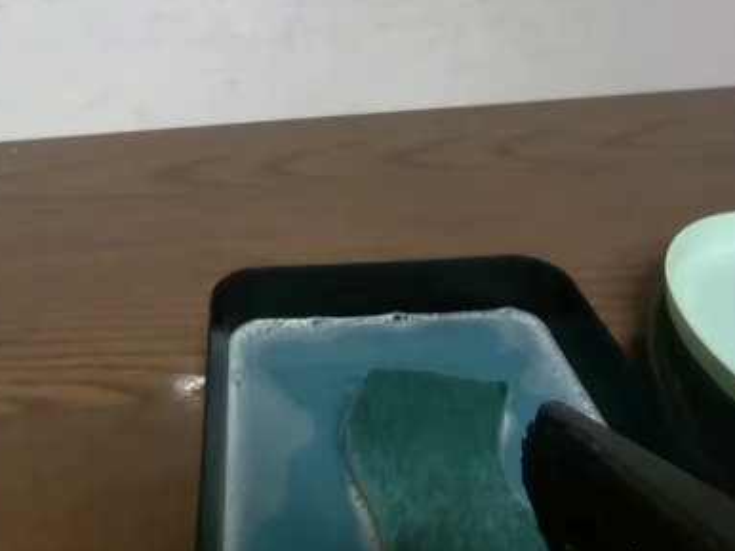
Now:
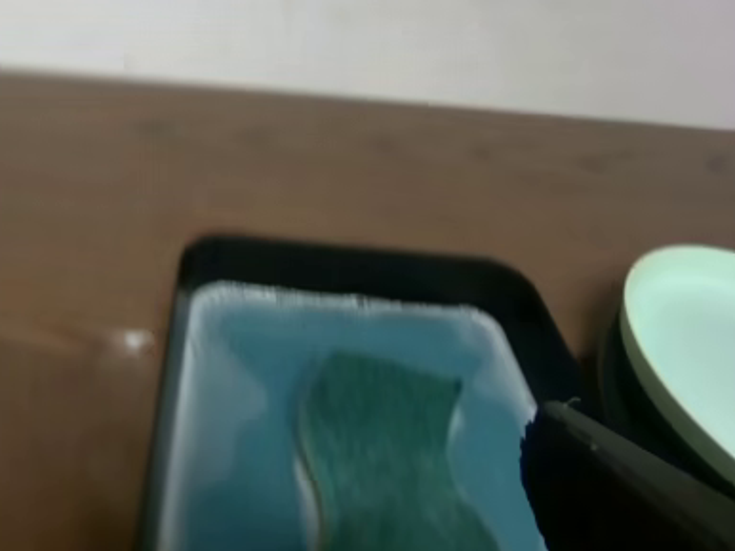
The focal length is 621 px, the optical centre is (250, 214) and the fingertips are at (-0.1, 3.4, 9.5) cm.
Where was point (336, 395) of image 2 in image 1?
[379, 414]
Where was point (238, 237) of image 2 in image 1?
[267, 269]
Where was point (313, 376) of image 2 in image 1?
[355, 397]
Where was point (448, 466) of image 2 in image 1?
[502, 471]
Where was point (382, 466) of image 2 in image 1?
[434, 481]
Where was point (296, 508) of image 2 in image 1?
[354, 533]
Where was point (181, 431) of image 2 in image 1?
[232, 470]
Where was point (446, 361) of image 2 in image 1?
[490, 364]
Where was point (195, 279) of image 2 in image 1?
[230, 317]
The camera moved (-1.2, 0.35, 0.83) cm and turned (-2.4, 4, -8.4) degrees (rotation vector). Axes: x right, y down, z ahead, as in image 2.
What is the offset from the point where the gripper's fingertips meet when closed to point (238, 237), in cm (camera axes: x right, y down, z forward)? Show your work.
In image 1: (267, 269)
Lens distortion: small
Corrected for the turn = (267, 269) rotated by (2.4, -4, 8.4) degrees = (217, 242)
Shift in x = 217 − 238 = -21 px
Pixels from centre = 217 − 250 = -33 px
Depth = (focal length × move right − pixels from centre × move ahead) / shift = (621 × (-1.2) − (-33) × 0.83) / (-21) = (-745.2 − (-27.39)) / (-21) = -717.81 / (-21) = 34.2 cm
Right of the camera = (x − centre x) × depth / focal length = (238 − 250) × 34.2 / 621 = -0.7 cm
Down from the camera = (y − centre y) × depth / focal length = (237 − 214) × 34.2 / 621 = 1.3 cm
Offset = (right, down, depth) − fingertips = (-0.7, 1.3, 34.2) − (-0.1, 3.4, 9.5) = (-0.6, -2.1, 24.7) cm
Would closing now pinch that exact spot? no
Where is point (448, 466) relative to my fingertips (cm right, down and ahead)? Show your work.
In image 1: (502, 471)
Lens distortion: small
Corrected for the turn = (502, 471) rotated by (2.4, -4, 8.4) degrees = (413, 465)
Shift in x = 413 − 448 = -35 px
Pixels from centre = 413 − 250 = 163 px
Depth = (focal length × move right − pixels from centre × move ahead) / shift = (621 × (-1.2) − 163 × 0.83) / (-35) = (-745.2 − 135.29) / (-35) = -880.49 / (-35) = 25.2 cm
Right of the camera ≈ 8.1 cm
Down from the camera ≈ 10.3 cm
Offset = (right, down, depth) − fingertips = (8.1, 10.3, 25.2) − (-0.1, 3.4, 9.5) = (8.2, 6.9, 15.7) cm
Would closing now pinch that exact spot? no
